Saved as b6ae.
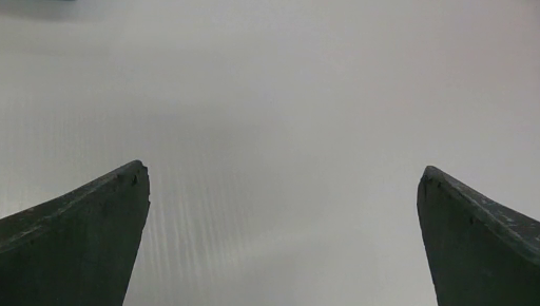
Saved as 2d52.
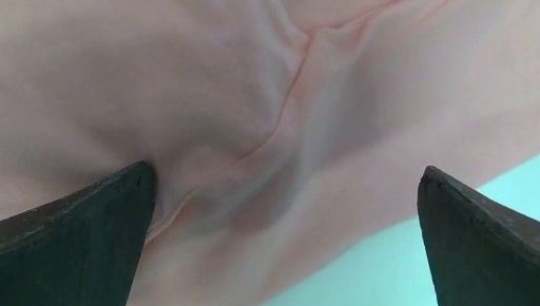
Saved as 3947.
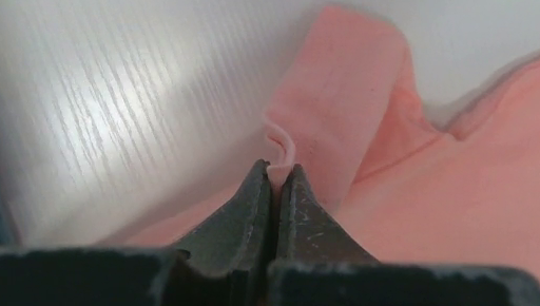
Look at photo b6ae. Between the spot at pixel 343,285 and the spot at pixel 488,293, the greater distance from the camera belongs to the spot at pixel 343,285.
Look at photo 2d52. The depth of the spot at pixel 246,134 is 15.8 cm.
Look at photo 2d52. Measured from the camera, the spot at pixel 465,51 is 18.8 cm away.
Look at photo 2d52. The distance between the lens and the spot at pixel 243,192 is 16.7 cm.
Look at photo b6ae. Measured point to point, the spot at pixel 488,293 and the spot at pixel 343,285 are 24.5 cm apart.
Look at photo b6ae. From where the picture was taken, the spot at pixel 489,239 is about 9.1 cm away.
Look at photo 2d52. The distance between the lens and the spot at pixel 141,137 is 14.8 cm.
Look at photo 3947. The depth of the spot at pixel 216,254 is 7.9 cm.
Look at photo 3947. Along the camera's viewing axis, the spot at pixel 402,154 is 23.5 cm out.
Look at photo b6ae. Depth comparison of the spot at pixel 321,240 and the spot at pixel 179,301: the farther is the spot at pixel 321,240.
